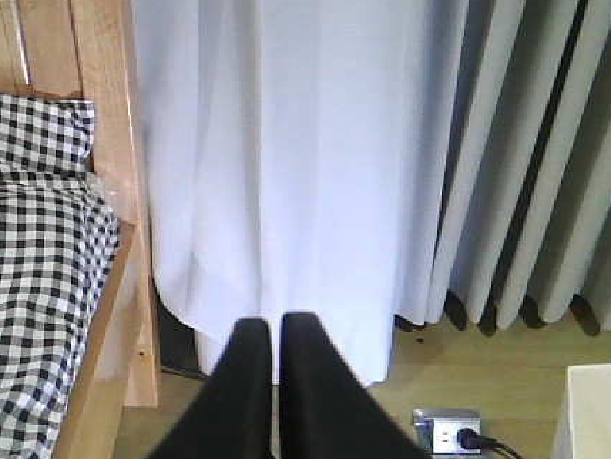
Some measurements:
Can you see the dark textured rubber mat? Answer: no
How far is the surface at (363,73) from me, looking through this camera? Answer in centimetres. Digits only. Answer: 102.9
Find the floor socket. Give the pixel, then the depth in centimetres. Answer: (447,434), 127.1 cm
